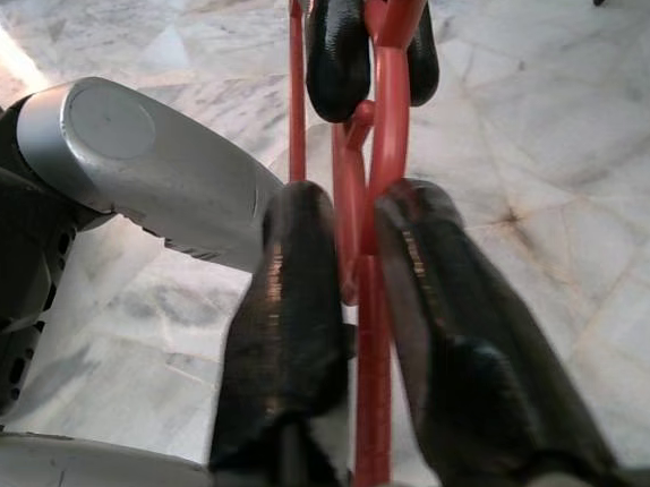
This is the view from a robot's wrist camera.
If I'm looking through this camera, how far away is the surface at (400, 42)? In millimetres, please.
About 101 millimetres.
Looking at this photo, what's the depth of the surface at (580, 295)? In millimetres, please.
833 millimetres, roughly.
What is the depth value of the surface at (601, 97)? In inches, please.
I'd estimate 35.7 inches.
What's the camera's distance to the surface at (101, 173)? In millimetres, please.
Approximately 249 millimetres.
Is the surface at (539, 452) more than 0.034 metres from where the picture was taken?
yes
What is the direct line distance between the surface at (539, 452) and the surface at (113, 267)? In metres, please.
Close to 1.016 metres.
